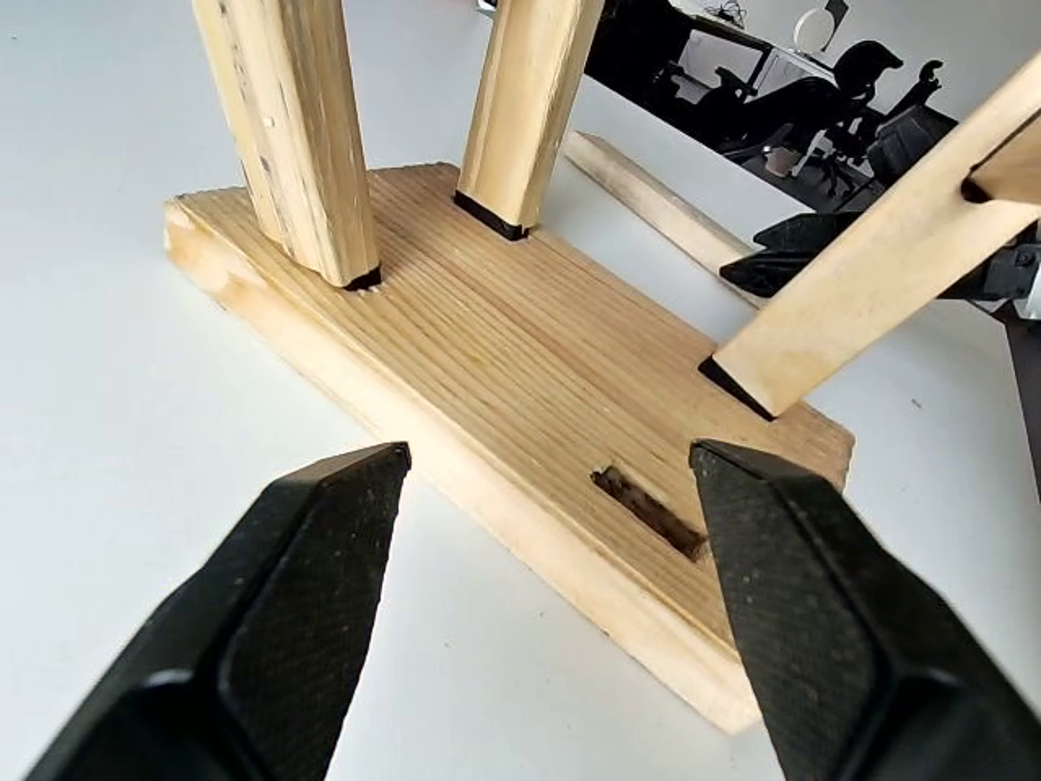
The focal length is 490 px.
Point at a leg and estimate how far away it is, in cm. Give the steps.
Pixel: (540, 36)
Opposite edges: (478, 94), (565, 121)
Apparent size = sqrt((565 - 478)^2 + (121 - 94)^2) = 91 px
Real size: about 4.1 cm
Depth = focal length * real size / apparent size = 490 * 4.1 / 91 = 22.1 cm
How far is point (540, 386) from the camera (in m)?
0.18
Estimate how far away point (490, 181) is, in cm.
24.4
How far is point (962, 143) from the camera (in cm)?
15.6
